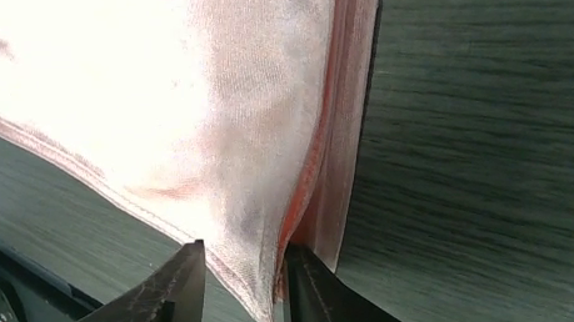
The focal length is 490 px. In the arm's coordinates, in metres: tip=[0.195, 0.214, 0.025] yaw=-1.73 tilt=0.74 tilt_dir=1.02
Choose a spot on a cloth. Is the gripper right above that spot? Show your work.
Cloth: pixel (171, 48)
Where the gripper would land: (258, 245)
Error right in the image ≈ -0.035 m
Error up in the image ≈ 0.055 m
Image right, in the arm's axes = (cos(yaw), sin(yaw)) = (cos(-1.73), sin(-1.73)) = (-0.159, -0.987)
Image up, in the arm's axes = (-sin(yaw), cos(yaw)) = (0.987, -0.159)
Move = error right × image right + error up × image up = -0.035 × (-0.159, -0.987) + 0.055 × (0.987, -0.159) = (0.060, 0.026) m
Goal = tip + move = (0.195, 0.214) + (0.060, 0.026) = (0.255, 0.240) m
Length of the move = √(0.060² + 0.026²) = 0.065 m
Lined up (within 0.02 m)? 0.065 ≥ 0.02, so no
